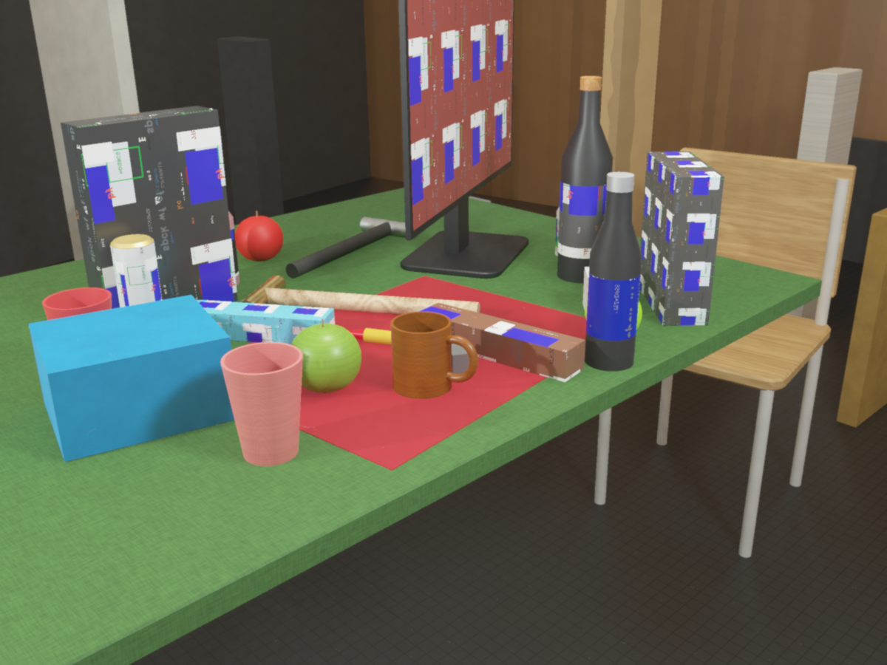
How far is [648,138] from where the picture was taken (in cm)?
268.2

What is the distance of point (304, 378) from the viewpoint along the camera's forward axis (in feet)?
3.268

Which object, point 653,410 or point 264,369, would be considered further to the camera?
point 653,410

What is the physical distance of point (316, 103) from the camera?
5.405m

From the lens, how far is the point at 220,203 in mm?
1255

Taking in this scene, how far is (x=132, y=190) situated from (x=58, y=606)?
2.049ft

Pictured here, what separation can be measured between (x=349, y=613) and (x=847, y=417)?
1.631 m

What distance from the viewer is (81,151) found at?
110.5 cm

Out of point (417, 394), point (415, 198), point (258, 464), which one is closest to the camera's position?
point (258, 464)

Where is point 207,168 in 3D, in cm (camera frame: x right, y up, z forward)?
(-32.3, 22.5, 122.7)

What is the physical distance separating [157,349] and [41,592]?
0.273m

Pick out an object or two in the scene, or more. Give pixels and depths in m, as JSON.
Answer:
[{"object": "can", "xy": [135, 270], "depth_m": 1.134}, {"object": "hammer", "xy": [348, 245], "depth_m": 1.506}]

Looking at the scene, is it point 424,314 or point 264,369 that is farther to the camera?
point 424,314

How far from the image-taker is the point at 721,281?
1.371 m

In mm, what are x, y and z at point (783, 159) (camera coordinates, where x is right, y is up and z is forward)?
(814, 416, 2151)

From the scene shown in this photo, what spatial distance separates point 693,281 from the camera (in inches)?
46.54

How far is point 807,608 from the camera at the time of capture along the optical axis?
192.9cm

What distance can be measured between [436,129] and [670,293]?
405mm
